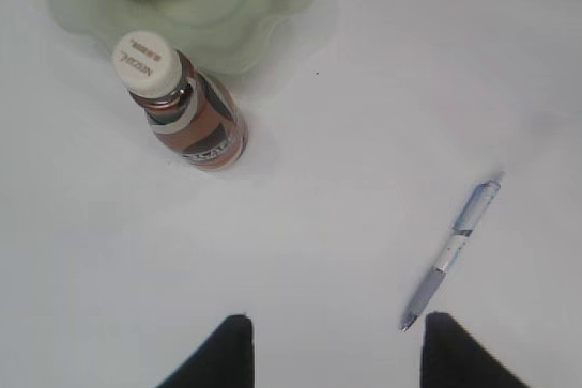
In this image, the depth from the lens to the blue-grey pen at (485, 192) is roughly 0.418 m.
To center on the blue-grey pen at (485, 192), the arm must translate right.
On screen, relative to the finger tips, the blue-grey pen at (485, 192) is higher.
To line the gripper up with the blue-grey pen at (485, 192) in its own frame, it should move 0.120 m to the right and 0.062 m down.
